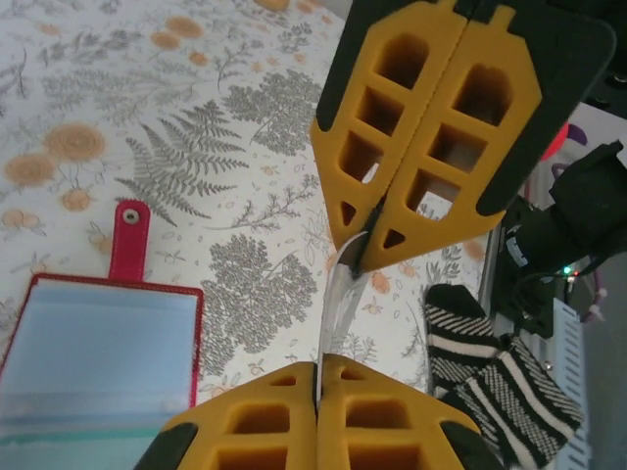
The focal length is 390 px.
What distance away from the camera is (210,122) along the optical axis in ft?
1.221

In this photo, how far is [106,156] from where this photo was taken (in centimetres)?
30.7

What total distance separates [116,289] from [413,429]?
23.4 centimetres

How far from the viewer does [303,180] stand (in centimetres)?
37.8

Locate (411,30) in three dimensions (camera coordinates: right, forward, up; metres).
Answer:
(0.022, 0.082, 0.044)

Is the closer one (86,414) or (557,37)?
(557,37)

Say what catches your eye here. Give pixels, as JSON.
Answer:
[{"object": "thin card", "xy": [340, 292]}]

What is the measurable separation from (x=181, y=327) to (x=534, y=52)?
23.8 cm

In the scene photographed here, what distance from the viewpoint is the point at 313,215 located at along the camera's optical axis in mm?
358

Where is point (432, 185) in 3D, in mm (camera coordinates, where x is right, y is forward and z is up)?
(31, 98, 13)

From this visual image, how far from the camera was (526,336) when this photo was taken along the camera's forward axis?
1.245ft

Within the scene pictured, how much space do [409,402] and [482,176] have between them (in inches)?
1.92

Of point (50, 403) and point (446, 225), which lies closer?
point (446, 225)

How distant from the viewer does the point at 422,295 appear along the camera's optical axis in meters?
0.357

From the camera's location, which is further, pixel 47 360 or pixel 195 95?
pixel 195 95

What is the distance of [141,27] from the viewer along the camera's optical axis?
1.341 feet

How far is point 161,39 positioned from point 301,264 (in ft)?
0.964

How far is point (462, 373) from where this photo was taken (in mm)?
315
